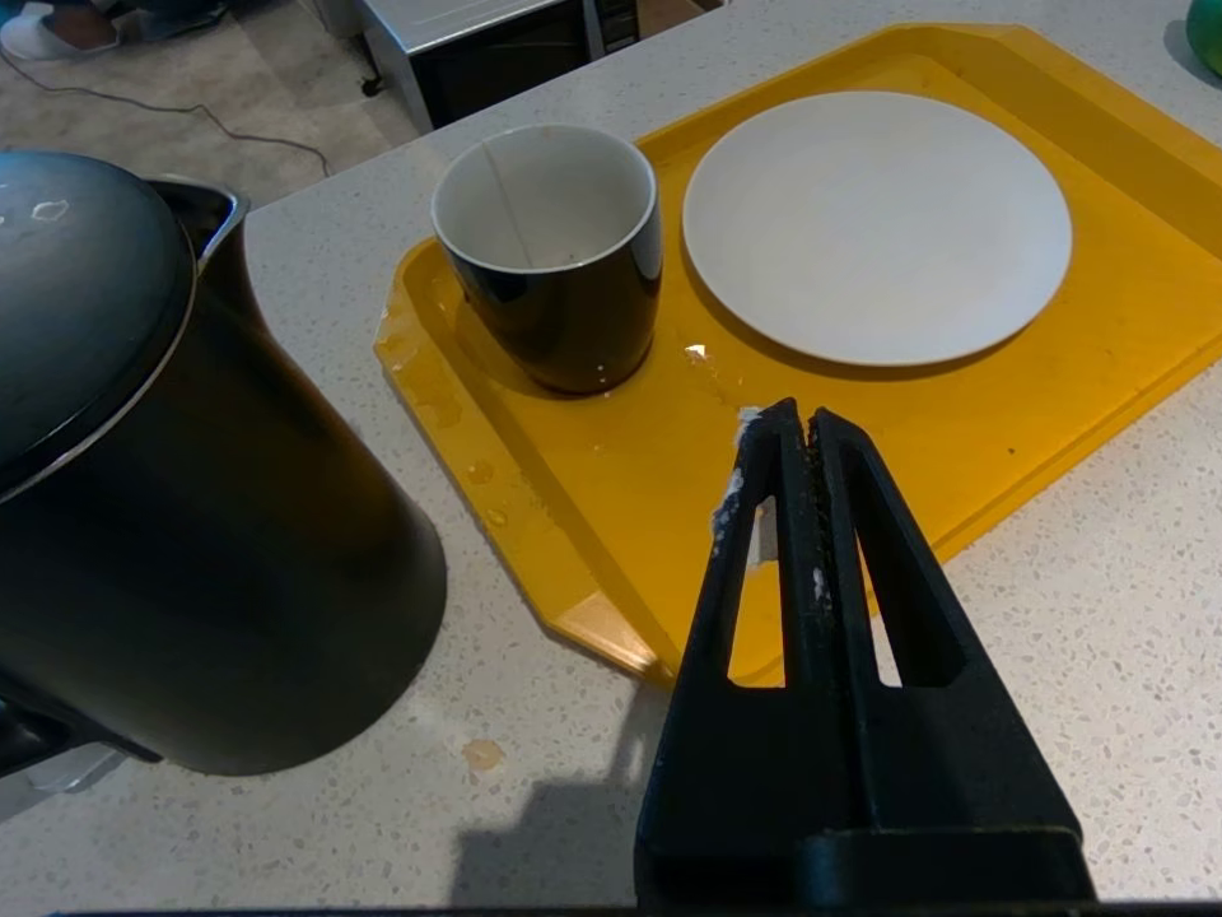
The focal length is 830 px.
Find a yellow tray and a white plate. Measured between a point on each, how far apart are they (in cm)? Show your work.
Yellow tray: pixel (1185, 293), depth ~ 43.4 cm
White plate: pixel (875, 222), depth ~ 45.2 cm
Difference across the image ~ 16.8 cm
Depth difference = 45.2 - 43.4 = 1.8 cm
Distance = sqrt(difference across the image**2 + depth difference**2) = sqrt(16.8**2 + 1.8**2) = 16.9 cm
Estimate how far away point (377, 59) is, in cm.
184.6
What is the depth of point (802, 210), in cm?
45.5
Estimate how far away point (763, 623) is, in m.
0.33
